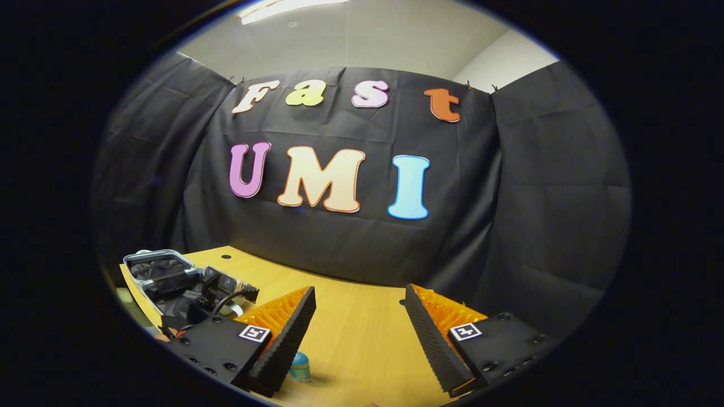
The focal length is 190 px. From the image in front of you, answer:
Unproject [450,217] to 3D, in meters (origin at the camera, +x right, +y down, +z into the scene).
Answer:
(0.404, 0.050, 0.761)

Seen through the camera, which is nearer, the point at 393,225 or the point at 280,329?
the point at 280,329

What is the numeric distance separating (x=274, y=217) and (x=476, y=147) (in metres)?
1.085

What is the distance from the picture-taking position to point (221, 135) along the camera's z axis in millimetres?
793

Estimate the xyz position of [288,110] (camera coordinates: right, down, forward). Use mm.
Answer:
(-412, -622, 821)

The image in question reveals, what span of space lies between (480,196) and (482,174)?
0.424ft

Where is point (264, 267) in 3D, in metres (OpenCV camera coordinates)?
(-0.451, 0.311, 0.711)

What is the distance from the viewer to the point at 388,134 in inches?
31.65

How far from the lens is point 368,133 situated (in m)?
0.809

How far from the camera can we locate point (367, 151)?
803 millimetres

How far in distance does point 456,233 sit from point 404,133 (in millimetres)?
601

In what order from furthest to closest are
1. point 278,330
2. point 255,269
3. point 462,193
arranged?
point 462,193 → point 255,269 → point 278,330

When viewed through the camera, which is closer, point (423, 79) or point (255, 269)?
point (255, 269)

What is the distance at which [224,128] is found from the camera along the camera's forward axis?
79.9cm

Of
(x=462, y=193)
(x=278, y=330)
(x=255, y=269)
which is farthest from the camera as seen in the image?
(x=462, y=193)

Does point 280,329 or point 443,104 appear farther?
point 443,104

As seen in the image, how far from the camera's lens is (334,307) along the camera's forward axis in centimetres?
54.2

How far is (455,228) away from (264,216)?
914 mm

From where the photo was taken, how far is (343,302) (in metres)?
0.585

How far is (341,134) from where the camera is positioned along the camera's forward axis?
811 mm

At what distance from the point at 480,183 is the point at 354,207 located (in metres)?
0.640

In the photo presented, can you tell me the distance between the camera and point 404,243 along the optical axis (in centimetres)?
77.0

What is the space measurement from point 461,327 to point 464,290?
967 millimetres
